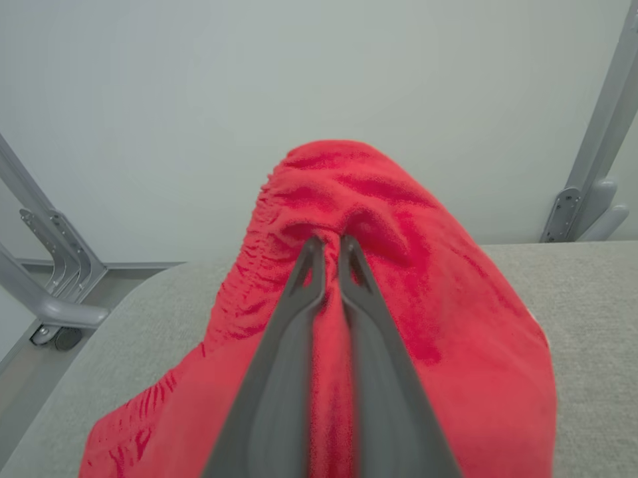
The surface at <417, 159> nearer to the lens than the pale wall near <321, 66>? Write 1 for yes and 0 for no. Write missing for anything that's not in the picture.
0
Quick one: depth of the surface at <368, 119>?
406 millimeters
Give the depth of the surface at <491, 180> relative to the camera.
463 millimeters
